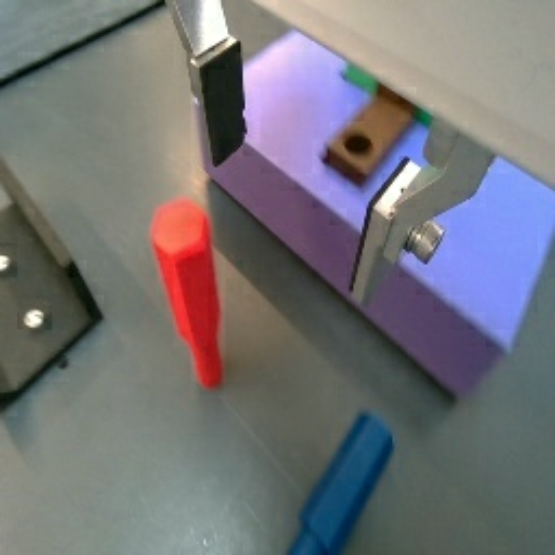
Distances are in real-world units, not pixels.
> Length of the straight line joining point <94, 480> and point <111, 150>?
21.7 cm
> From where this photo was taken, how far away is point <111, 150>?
30.8 cm
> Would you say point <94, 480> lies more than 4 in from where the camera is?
Yes
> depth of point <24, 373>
20.1 cm
